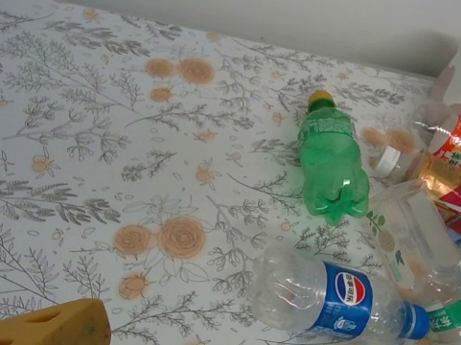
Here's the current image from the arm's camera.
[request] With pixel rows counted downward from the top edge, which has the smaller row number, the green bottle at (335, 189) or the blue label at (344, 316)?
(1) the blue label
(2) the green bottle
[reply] (2)
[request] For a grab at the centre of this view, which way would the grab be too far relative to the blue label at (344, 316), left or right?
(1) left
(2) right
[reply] (1)
